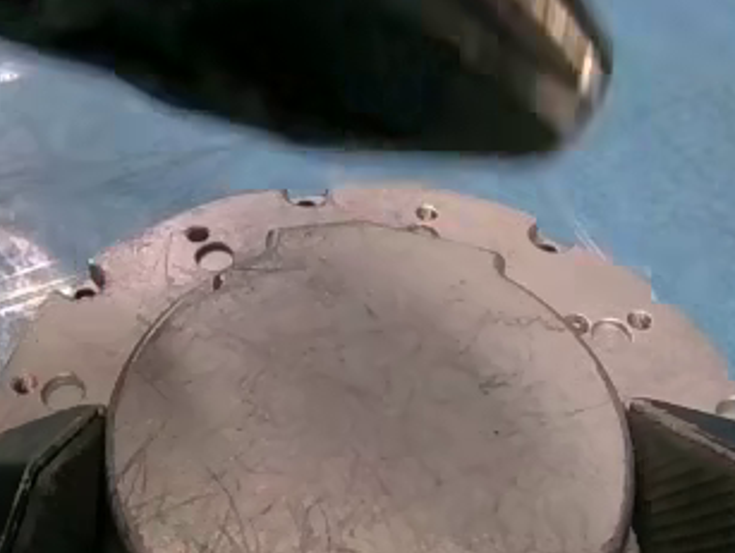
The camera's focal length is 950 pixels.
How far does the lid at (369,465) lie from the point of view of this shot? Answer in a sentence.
The lid at (369,465) appears at a camera distance of 9.3 centimetres.
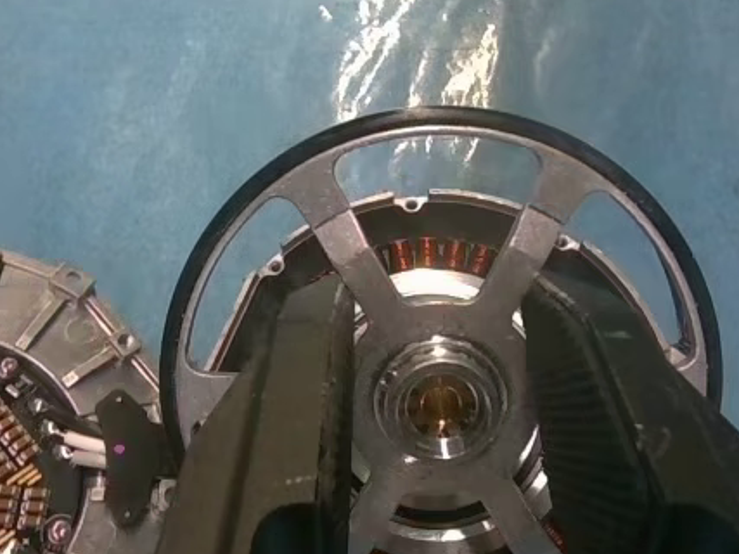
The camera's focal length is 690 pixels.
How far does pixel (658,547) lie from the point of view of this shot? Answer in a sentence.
Pixel (658,547) appears at a camera distance of 6.4 centimetres.
